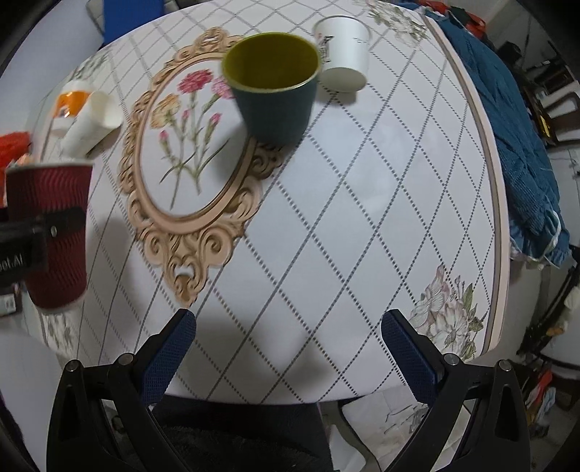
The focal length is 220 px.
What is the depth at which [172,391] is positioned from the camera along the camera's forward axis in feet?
0.746

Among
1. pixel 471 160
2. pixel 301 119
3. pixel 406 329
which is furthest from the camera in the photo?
pixel 471 160

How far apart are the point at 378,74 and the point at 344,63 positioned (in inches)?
3.72

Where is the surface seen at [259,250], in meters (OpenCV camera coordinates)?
(-0.029, 0.004, 0.225)

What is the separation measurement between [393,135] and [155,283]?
33.0 cm

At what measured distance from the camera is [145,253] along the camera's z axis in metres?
0.226

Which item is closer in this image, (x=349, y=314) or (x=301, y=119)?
(x=301, y=119)

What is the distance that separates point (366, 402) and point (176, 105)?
32.18 inches

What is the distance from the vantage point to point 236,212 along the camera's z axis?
22.5 centimetres

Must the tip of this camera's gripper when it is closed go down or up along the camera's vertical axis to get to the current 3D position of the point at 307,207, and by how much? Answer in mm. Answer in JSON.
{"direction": "up", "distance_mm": 77}

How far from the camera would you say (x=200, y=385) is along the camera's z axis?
228 millimetres

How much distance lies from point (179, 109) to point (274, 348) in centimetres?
31.0

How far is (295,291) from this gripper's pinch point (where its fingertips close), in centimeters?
9.7

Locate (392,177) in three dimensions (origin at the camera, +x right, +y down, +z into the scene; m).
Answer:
(0.117, -0.077, 0.223)

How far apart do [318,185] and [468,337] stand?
0.300 m

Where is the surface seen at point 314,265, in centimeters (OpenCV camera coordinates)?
(2.7, 1.9, 22.5)

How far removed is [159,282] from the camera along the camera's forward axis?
0.226 meters

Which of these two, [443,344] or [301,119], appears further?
[443,344]

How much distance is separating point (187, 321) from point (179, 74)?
1.070 ft

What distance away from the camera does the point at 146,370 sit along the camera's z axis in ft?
0.200

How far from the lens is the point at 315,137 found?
0.223 m

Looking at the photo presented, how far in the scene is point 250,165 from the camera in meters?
0.224

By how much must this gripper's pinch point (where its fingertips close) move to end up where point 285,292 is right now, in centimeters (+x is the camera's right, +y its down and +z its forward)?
(-0.4, 1.0, 9.6)

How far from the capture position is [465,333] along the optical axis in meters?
0.225

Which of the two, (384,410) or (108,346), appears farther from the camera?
(384,410)

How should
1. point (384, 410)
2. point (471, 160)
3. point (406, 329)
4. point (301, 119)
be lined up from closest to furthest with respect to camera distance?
1. point (406, 329)
2. point (301, 119)
3. point (471, 160)
4. point (384, 410)

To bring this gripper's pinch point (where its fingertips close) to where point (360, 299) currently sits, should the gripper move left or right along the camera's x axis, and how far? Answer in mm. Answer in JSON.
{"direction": "right", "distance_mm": 76}
